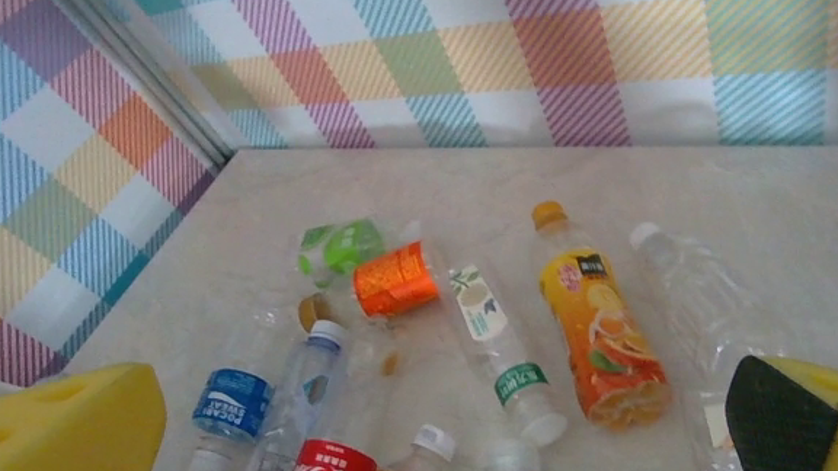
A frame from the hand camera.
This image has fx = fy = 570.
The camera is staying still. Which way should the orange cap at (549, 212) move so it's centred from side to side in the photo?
left

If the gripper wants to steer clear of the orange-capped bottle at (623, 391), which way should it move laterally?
left

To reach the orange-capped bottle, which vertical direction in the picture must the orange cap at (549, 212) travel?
down

